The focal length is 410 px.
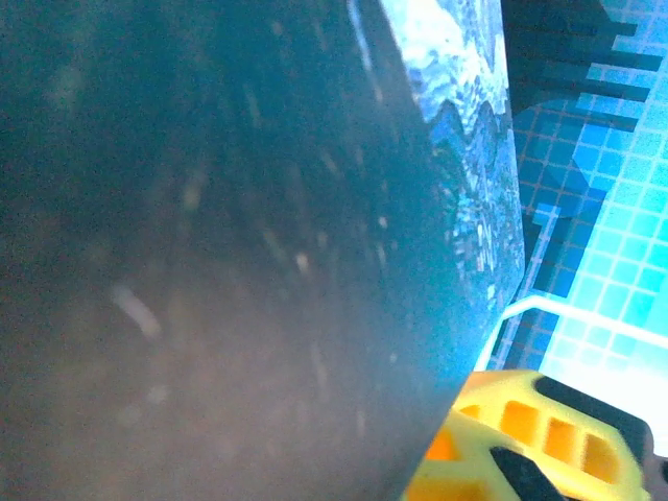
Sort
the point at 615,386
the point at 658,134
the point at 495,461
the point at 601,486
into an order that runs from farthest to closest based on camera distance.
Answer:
the point at 615,386 → the point at 658,134 → the point at 601,486 → the point at 495,461

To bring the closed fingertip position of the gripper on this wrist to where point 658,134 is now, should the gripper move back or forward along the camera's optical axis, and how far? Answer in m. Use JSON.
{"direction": "forward", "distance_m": 0.487}

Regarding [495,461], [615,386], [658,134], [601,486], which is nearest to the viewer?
[495,461]

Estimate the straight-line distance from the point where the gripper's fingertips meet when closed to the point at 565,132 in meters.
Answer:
0.672

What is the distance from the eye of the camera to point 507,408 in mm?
113

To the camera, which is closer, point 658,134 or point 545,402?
point 545,402

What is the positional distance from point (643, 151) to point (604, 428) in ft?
2.095

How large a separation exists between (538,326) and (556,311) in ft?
0.123

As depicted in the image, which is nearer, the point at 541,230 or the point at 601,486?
the point at 601,486

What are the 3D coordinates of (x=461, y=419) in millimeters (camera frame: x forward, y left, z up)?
(69, -22, -29)

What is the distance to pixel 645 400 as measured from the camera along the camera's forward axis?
618 millimetres

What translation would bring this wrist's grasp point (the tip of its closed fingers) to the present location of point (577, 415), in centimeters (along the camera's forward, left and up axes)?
(1.9, -6.7, -1.2)

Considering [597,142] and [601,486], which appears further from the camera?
[597,142]

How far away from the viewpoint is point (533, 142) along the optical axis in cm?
63.7

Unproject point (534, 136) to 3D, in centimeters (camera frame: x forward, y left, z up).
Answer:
(63.6, -31.7, 17.9)

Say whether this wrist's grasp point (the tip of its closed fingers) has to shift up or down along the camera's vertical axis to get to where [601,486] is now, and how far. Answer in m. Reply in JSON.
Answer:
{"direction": "down", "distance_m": 0.027}

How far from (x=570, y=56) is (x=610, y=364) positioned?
479 millimetres

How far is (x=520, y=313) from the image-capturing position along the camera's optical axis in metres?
0.670

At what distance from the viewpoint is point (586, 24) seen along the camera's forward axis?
0.596 metres

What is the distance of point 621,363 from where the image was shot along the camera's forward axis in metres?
0.624

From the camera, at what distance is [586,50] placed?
0.600 metres

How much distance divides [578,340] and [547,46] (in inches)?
18.20

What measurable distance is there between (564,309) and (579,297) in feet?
0.096

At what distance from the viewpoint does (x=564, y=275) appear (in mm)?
641

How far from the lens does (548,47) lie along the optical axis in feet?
2.022

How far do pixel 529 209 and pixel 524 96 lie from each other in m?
0.178

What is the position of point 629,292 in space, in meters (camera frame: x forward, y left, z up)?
(0.611, -0.450, -0.065)
